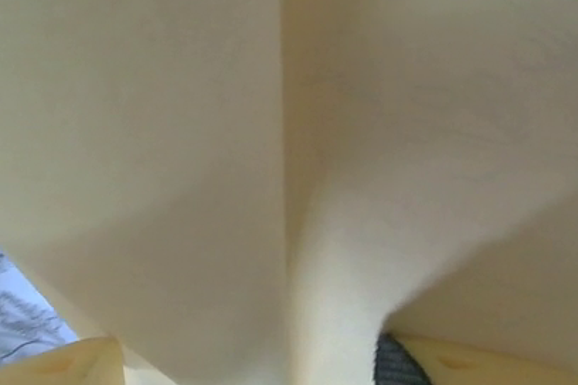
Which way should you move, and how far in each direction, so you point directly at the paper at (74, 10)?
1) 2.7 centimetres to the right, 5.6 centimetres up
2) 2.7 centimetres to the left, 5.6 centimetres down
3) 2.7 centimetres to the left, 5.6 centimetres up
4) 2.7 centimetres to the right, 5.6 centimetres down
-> 3) 2.7 centimetres to the left, 5.6 centimetres up
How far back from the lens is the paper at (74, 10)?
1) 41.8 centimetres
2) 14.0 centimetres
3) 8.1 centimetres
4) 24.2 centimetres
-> 3) 8.1 centimetres
